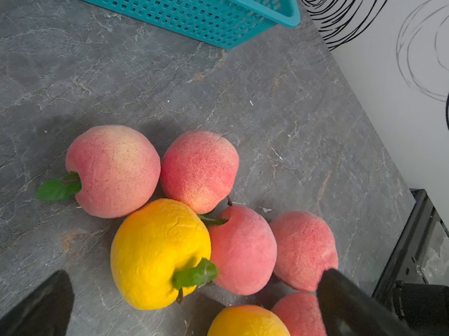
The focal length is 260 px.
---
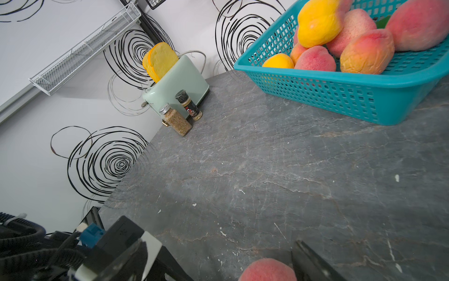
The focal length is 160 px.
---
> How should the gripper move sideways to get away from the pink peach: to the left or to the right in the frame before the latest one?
right
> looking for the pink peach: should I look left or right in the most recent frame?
right
